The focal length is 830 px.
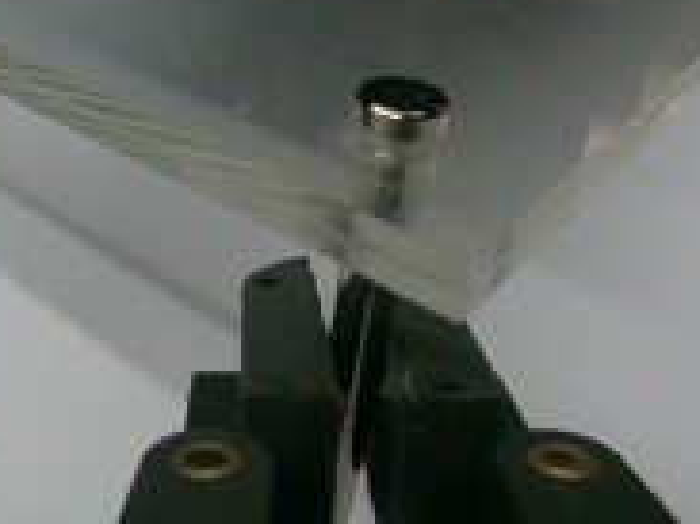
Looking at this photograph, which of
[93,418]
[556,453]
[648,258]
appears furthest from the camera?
[648,258]

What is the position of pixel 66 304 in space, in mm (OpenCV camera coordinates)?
(-68, 10, 195)

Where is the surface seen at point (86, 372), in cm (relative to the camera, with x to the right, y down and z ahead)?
(-5.9, 2.5, 18.2)

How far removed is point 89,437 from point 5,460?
0.060 feet

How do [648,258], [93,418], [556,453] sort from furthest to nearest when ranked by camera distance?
1. [648,258]
2. [93,418]
3. [556,453]

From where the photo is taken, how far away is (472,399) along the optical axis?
7.3 cm

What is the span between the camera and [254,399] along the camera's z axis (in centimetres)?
7.4

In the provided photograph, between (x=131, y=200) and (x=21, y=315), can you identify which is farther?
(x=131, y=200)

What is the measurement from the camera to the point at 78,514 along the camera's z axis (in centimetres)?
16.0

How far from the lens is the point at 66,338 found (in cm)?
18.8

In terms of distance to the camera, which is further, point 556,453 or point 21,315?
point 21,315

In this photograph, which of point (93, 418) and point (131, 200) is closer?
point (93, 418)

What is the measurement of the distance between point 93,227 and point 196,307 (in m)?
0.041

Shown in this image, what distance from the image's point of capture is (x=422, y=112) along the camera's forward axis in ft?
0.255

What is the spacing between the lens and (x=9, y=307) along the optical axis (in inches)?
7.64

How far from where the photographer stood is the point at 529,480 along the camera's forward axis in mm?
68

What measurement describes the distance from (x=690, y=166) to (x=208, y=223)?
0.397 ft

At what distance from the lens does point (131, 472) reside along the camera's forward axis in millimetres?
166

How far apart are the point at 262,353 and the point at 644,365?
0.399 feet

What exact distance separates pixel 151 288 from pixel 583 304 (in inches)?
3.91

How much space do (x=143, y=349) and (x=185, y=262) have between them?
0.087 feet

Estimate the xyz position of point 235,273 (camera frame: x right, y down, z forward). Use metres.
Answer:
(-0.028, 0.003, 0.198)

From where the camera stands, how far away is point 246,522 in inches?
2.37
